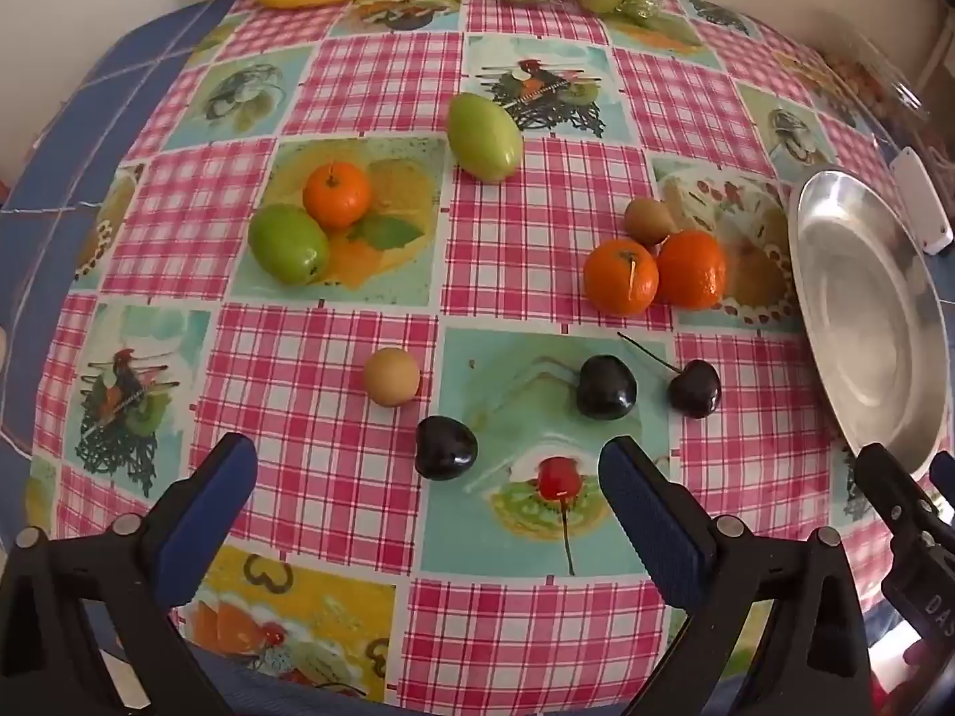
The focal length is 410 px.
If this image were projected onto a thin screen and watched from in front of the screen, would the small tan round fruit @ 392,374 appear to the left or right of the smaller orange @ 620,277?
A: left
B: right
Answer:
A: left
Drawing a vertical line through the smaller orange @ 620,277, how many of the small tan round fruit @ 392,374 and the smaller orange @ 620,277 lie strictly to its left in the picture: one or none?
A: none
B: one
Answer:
B: one
